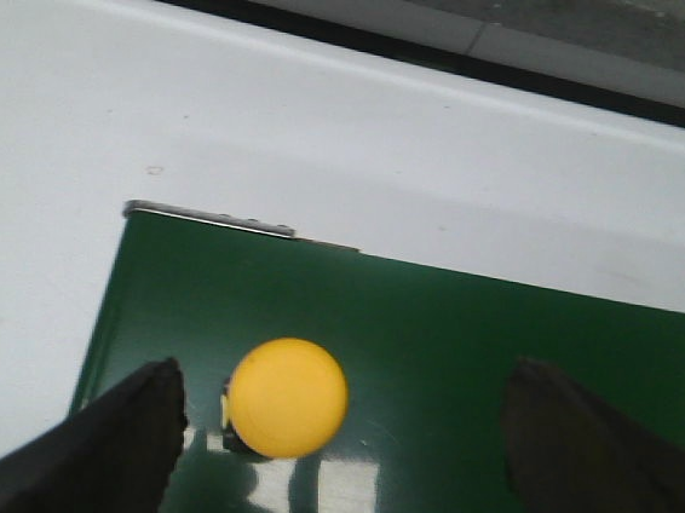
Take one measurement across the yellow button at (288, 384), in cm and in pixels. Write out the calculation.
Physical span ~ 3.7 cm
Edges: (288, 338), (288, 456)
Span in the image = 456 - 338 = 118 px
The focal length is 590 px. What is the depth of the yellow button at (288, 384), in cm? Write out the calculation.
Distance from the camera = focal length * physical span / span in the image = 590 * 3.7 / 118 = 18.5 cm
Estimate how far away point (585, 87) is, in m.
0.419
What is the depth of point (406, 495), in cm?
25.6
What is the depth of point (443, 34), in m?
0.390
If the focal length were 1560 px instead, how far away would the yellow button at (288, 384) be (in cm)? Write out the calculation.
Distance from the camera = focal length * physical span / span in the image = 1560 * 3.7 / 118 = 48.9 cm
